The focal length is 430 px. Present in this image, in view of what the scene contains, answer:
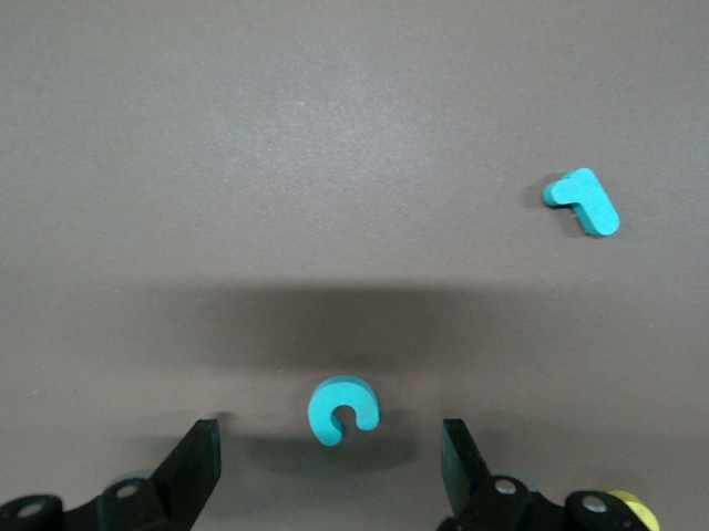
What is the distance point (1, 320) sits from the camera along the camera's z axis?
152 millimetres

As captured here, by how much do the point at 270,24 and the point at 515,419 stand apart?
16.7cm

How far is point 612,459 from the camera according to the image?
16.2cm

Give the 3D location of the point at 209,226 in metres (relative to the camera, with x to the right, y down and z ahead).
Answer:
(-0.052, -0.016, 0.151)

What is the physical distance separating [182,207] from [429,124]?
91 mm

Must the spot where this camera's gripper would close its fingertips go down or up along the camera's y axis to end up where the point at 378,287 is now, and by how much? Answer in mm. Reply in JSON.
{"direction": "up", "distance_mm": 56}

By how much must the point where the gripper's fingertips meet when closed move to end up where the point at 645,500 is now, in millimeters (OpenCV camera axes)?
(121, 27, 0)

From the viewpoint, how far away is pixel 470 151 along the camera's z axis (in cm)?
15.1

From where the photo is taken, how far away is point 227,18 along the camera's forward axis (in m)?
0.145

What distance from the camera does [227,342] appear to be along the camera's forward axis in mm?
155

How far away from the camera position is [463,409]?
15.9cm

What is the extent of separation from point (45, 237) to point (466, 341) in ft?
0.508

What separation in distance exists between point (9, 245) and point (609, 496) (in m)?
0.199

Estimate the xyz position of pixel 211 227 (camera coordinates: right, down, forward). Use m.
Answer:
(-0.052, -0.015, 0.151)

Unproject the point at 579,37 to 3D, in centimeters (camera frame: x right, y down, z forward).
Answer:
(7.8, -8.2, 14.9)

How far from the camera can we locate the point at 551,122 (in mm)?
151

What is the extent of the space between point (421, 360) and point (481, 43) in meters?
0.114

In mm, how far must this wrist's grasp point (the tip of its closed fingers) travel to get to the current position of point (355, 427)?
12

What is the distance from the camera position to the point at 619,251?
156 millimetres

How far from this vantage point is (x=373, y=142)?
0.150 m

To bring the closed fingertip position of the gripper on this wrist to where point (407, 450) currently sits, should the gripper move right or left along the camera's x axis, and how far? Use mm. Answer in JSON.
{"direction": "right", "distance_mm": 29}

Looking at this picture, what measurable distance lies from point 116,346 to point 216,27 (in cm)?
11.8
